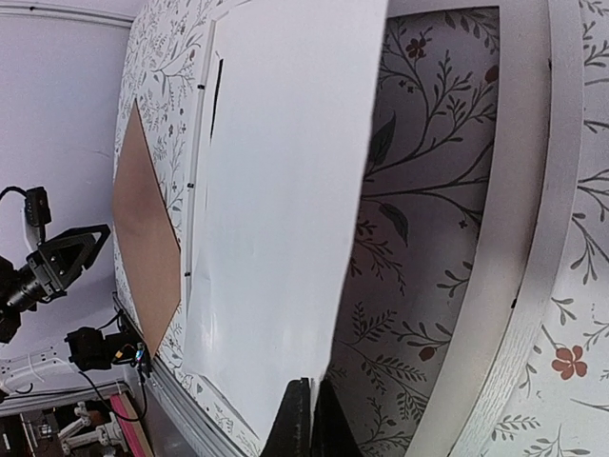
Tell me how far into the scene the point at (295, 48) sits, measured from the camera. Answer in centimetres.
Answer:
around 21.2 centimetres
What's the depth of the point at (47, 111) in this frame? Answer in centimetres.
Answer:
around 56.9 centimetres
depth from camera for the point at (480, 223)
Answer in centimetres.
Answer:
around 14.2 centimetres
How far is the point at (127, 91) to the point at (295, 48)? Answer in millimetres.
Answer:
around 561 millimetres
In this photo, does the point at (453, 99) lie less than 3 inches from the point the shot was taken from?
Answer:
no
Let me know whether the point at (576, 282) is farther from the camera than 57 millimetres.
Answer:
yes
